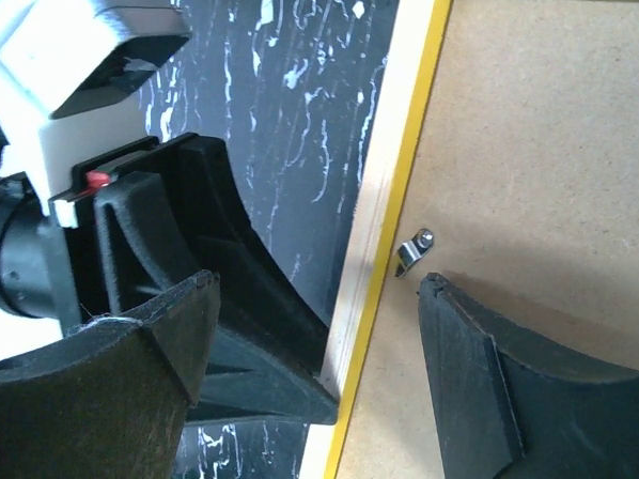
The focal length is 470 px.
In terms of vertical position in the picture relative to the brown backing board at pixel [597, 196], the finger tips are further down.
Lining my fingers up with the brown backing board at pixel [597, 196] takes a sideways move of 7.1 centimeters right.
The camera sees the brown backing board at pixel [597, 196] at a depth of 11.2 centimeters.
